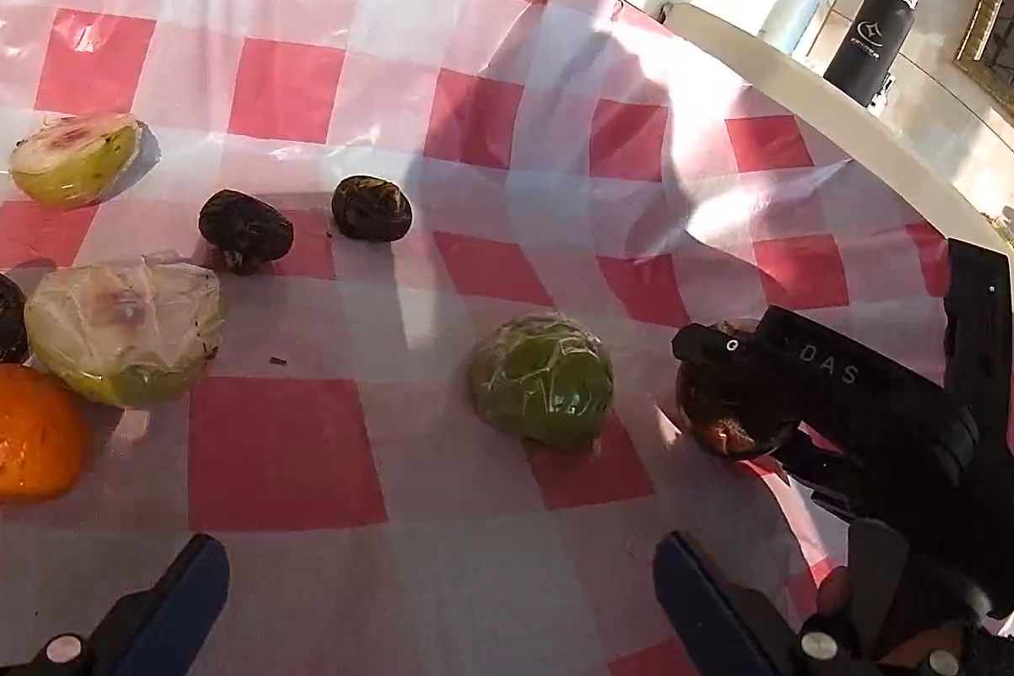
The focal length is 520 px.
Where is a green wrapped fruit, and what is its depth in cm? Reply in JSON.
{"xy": [543, 379], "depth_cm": 17.5}
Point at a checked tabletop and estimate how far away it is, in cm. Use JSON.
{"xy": [294, 455], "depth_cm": 15.0}
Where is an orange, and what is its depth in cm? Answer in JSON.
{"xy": [17, 432], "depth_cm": 8.8}
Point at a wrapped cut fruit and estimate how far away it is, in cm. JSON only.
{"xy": [129, 332], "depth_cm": 11.9}
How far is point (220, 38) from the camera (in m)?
0.196
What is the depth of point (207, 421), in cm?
14.6
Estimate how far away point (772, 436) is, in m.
0.190
